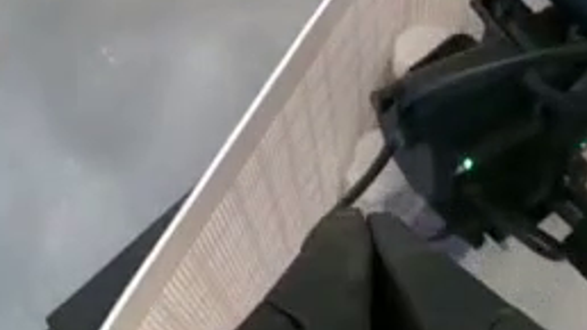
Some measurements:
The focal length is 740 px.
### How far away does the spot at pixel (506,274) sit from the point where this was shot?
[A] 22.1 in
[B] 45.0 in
A

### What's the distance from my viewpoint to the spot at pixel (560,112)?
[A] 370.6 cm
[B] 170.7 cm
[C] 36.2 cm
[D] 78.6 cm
C

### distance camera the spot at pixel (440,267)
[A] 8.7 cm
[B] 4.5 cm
A

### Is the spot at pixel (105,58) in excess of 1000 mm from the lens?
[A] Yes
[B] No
A

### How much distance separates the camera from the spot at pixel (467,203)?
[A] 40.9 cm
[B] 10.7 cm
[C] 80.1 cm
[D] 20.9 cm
A

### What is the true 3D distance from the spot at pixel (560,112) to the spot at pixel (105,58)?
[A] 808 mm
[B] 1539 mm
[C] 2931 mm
B

